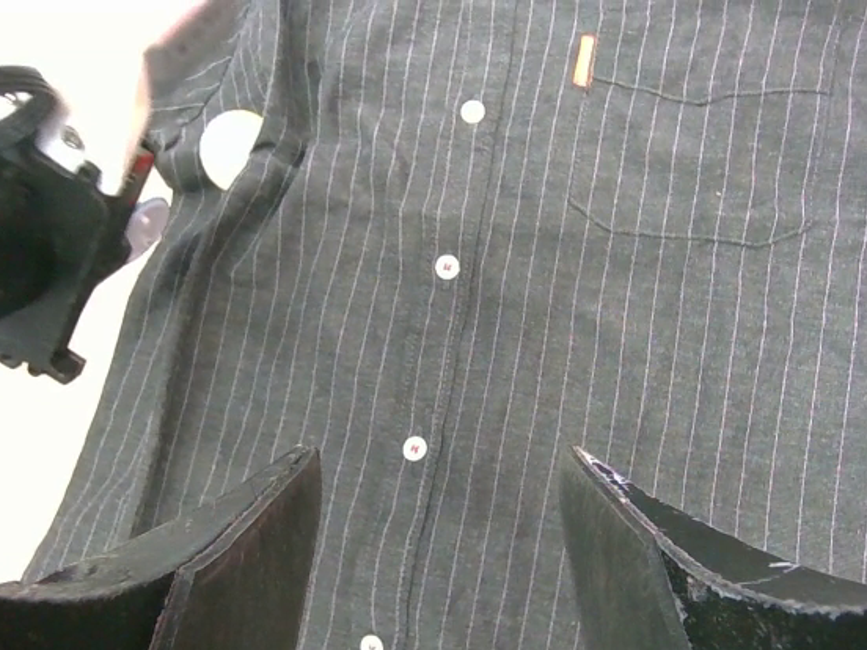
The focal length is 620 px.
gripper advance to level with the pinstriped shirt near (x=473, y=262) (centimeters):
15.5
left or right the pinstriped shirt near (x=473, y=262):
right
